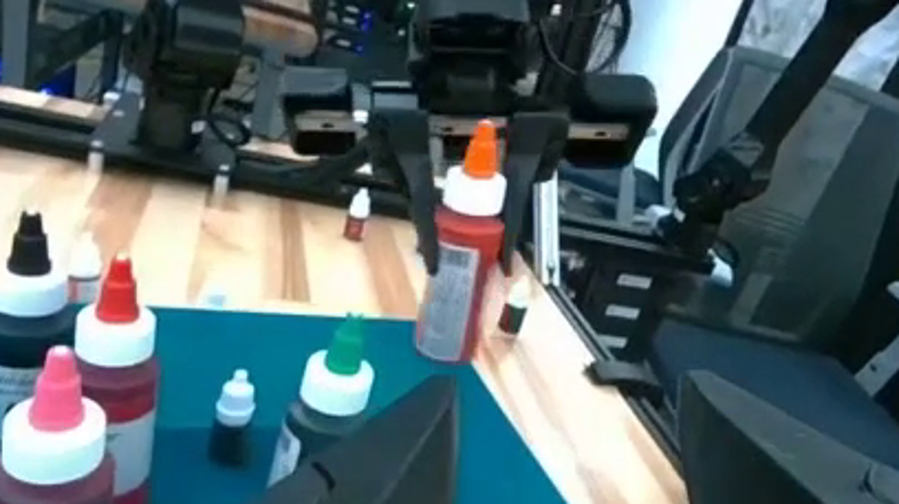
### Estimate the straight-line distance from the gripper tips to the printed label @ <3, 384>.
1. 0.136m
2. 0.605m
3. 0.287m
3.

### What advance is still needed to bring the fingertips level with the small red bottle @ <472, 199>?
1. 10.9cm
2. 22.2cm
2.

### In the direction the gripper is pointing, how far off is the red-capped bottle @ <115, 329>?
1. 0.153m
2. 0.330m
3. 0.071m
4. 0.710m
1.

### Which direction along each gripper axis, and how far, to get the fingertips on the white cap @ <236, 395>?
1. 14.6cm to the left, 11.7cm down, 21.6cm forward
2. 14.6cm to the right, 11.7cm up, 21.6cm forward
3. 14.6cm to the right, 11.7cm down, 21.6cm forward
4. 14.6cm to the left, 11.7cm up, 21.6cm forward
1.

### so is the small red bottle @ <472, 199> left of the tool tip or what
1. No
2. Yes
2.

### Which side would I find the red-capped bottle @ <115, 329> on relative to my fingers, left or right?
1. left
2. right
1.

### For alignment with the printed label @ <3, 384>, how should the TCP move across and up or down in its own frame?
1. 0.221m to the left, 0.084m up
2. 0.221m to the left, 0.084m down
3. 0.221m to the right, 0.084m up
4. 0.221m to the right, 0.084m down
2.

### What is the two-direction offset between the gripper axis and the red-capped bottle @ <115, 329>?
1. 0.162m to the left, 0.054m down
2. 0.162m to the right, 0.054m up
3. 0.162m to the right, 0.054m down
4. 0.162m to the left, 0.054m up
1.

